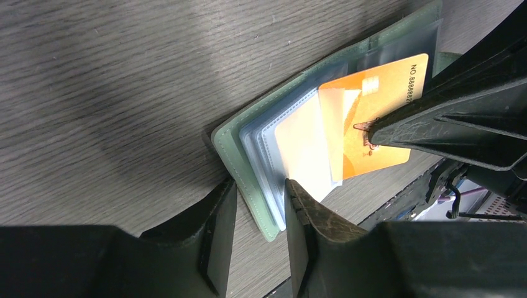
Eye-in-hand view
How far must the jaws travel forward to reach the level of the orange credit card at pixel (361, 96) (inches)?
1.3 inches ahead.
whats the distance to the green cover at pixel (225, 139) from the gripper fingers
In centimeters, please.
It measures 3.5 centimeters.
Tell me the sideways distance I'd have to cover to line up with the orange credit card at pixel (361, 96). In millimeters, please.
Around 57 millimeters right.
